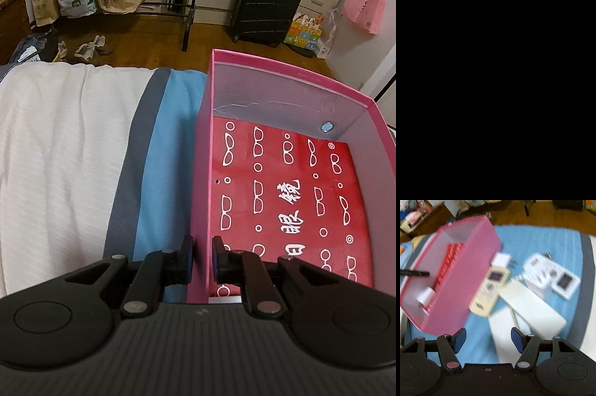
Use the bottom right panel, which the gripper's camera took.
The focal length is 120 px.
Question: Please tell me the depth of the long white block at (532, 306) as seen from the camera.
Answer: The camera is 212 mm from the long white block at (532, 306).

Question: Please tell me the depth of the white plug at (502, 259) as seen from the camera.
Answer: The camera is 285 mm from the white plug at (502, 259).

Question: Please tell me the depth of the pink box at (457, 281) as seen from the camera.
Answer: The camera is 219 mm from the pink box at (457, 281).

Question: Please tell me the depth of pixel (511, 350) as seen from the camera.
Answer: The camera is 193 mm from pixel (511, 350).

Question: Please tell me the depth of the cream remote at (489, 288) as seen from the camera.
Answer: The camera is 271 mm from the cream remote at (489, 288).

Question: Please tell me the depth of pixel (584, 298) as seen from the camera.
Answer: The camera is 189 mm from pixel (584, 298).

